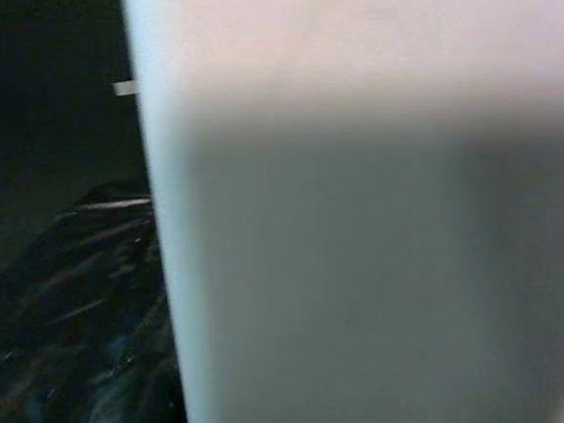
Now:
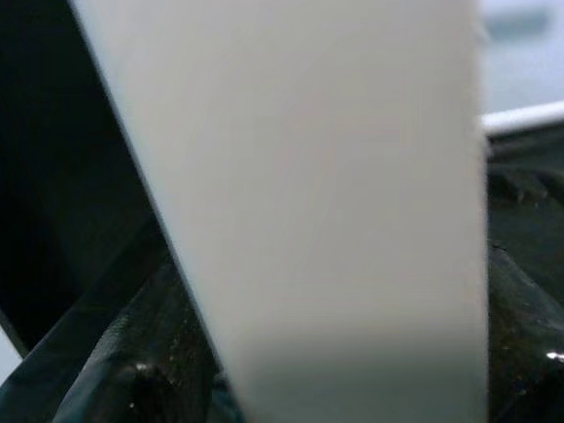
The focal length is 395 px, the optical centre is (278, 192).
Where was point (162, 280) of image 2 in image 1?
on the gripper
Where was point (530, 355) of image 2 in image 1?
out of view
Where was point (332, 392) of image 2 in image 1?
out of view
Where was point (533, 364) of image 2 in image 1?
out of view
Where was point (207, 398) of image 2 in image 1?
on the gripper
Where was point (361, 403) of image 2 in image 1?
out of view
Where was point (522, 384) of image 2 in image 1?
out of view
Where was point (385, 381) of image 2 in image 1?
out of view
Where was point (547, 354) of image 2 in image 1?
out of view
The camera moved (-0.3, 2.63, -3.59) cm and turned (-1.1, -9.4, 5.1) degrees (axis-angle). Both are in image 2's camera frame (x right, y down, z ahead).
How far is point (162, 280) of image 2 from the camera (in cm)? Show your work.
Same point in image 1: it moves with the camera, so can't triangulate
Depth ~ 6.8 cm
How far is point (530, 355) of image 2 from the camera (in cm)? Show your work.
Same point in image 1: out of view, so can't triangulate
Depth ~ 5.8 cm
